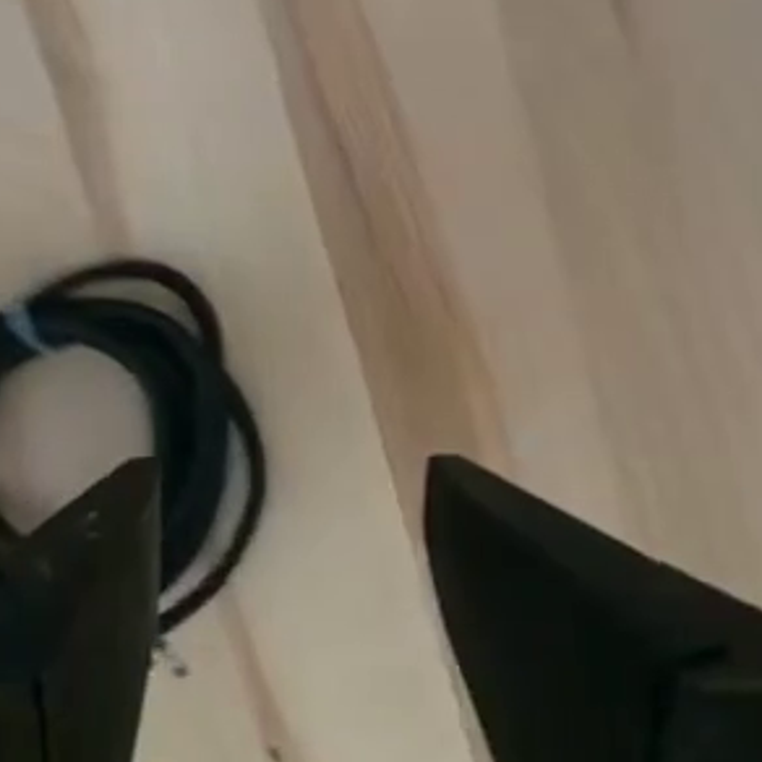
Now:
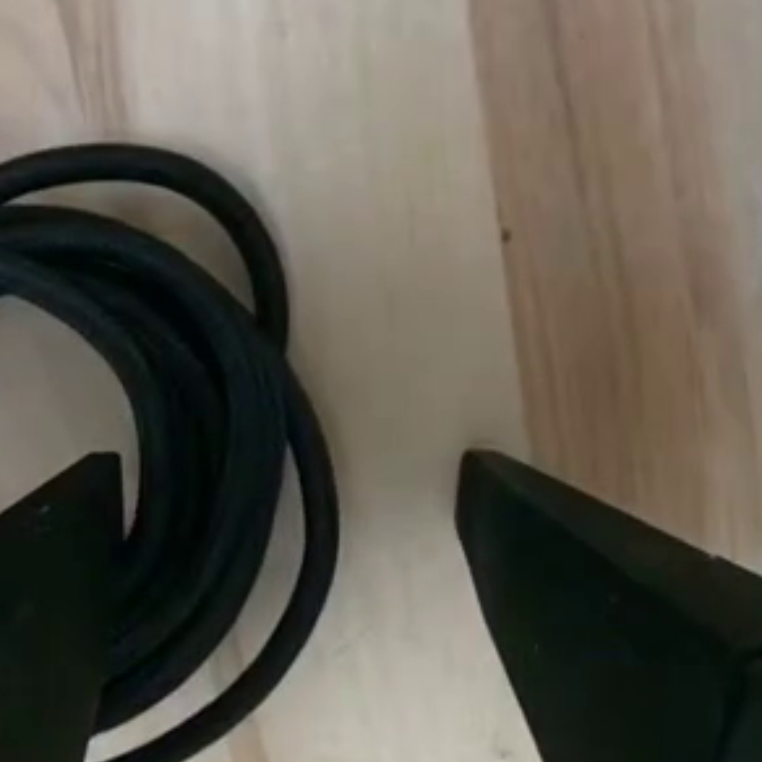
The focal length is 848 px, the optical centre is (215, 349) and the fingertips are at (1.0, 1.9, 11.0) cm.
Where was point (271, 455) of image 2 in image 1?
[220, 427]
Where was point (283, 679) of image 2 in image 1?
[241, 560]
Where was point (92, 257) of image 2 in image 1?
[114, 319]
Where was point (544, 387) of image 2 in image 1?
[373, 370]
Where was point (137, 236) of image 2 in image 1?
[138, 308]
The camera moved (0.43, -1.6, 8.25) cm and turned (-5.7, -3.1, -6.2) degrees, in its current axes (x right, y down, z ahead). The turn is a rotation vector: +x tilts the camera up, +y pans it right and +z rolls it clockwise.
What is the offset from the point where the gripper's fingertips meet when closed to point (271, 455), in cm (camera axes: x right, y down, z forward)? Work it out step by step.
Same point in image 1: (220, 427)
Lens distortion: small
With the camera's turn undone = (220, 427) rotated by (5.7, 3.1, 6.2) degrees = (262, 345)
Disparity in y = 345 − 455 = -110 px
Pixels from centre = 345 − 349 = -4 px
Depth = (focal length × move down − pixels from centre × move ahead) ÷ disparity = (848 × (-1.6) − (-4) × 8.25) ÷ (-110) = (-1356.8 − (-33)) ÷ (-110) = -1323.8 ÷ (-110) = 12.0 cm
Right of the camera = (x − centre x) × depth ÷ focal length = (271 − 215) × 12.0 ÷ 848 = 0.8 cm
Down from the camera = (y − centre y) × depth ÷ focal length = (455 − 349) × 12.0 ÷ 848 = 1.5 cm
From the fingertips = (right, down, depth) − fingertips = (0.8, 1.5, 12.0) − (1.0, 1.9, 11.0) = (-0.2, -0.4, 1.0) cm
Between the fingers? maybe
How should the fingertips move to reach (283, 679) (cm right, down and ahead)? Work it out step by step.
Same point in image 1: (241, 560)
Lens distortion: small
With the camera's turn undone = (241, 560) rotated by (5.7, 3.1, 6.2) degrees = (268, 477)
Disparity in y = 477 − 679 = -202 px
Pixels from centre = 477 − 349 = 128 px
Depth = (focal length × move down − pixels from centre × move ahead) ÷ disparity = (848 × (-1.6) − 128 × 8.25) ÷ (-202) = (-1356.8 − 1056) ÷ (-202) = -2412.8 ÷ (-202) = 11.9 cm
Right of the camera = (x − centre x) × depth ÷ focal length = (283 − 215) × 11.9 ÷ 848 = 1.0 cm
Down from the camera = (y − centre y) × depth ÷ focal length = (679 − 349) × 11.9 ÷ 848 = 4.6 cm
From the fingertips = (right, down, depth) − fingertips = (1.0, 4.6, 11.9) − (1.0, 1.9, 11.0) = (0.0, 2.7, 0.9) cm
Between the fingers? no
